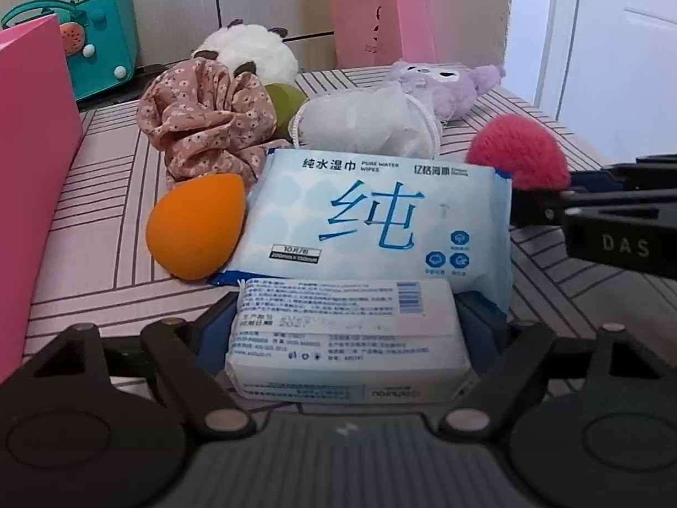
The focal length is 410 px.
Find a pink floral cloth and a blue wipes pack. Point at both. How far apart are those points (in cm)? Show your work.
Pink floral cloth: at (213, 122), depth ≈ 19.4 cm
Blue wipes pack: at (326, 214), depth ≈ 17.9 cm
Offset across the image ≈ 7.3 cm
Depth offset = 19.4 - 17.9 = 1.5 cm
Total distance = √(offset across the image² + depth offset²) = √(7.3² + 1.5²) = 7.5 cm
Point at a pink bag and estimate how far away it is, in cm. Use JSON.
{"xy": [378, 12], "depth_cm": 78.9}
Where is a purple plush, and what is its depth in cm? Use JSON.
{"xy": [451, 90], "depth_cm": 28.7}
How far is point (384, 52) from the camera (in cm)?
78.4
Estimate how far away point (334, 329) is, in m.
0.127
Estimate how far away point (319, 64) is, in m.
1.162
